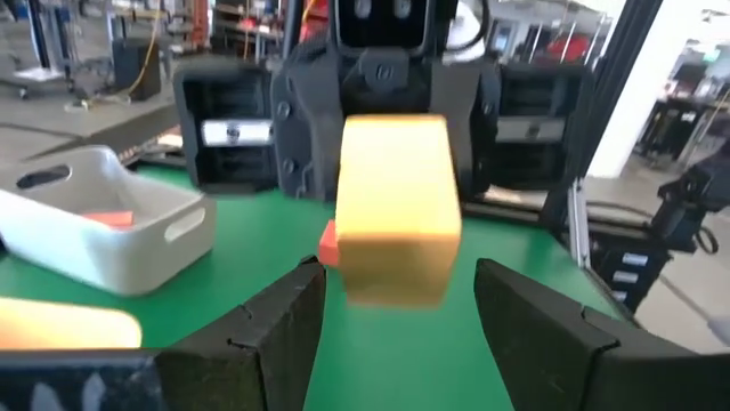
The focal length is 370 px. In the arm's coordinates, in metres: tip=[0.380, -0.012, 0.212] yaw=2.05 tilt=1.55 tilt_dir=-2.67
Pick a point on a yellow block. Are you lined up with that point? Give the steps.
Yellow block: at (396, 216)
Where the gripper would land if it went straight down: (402, 273)
Gap right in the image: about -0.005 m
Gap up in the image: about -0.003 m
Image right, in the arm's axes = (cos(yaw), sin(yaw)) = (cos(2.05), sin(2.05)) = (-0.461, 0.887)
Image up, in the arm's axes = (-sin(yaw), cos(yaw)) = (-0.887, -0.461)
Move = gap right * image right + gap up * image up = -0.005 * (-0.461, 0.887) + (-0.003) * (-0.887, -0.461) = (0.005, -0.003) m
Goal = tip + move = (0.380, -0.012) + (0.005, -0.003) = (0.385, -0.015) m
Distance to move = sqrt(0.005^2 + (-0.003)^2) = 0.006 m
Lined up (within 0.02 m)? 0.006 < 0.02, so yes
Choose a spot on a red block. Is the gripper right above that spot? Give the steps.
Red block: at (327, 241)
Where the gripper would land if it went straight down: (402, 273)
Gap right in the image: about -0.035 m
Gap up in the image: about 0.312 m
Image right, in the arm's axes = (cos(yaw), sin(yaw)) = (cos(2.05), sin(2.05)) = (-0.461, 0.887)
Image up, in the arm's axes = (-sin(yaw), cos(yaw)) = (-0.887, -0.461)
Move = gap right * image right + gap up * image up = -0.035 * (-0.461, 0.887) + 0.312 * (-0.887, -0.461) = (-0.261, -0.175) m
Goal = tip + move = (0.380, -0.012) + (-0.261, -0.175) = (0.119, -0.187) m
Distance to move = sqrt((-0.261)^2 + (-0.175)^2) = 0.314 m
Lined up (within 0.02 m)? 0.314 >= 0.02, so no
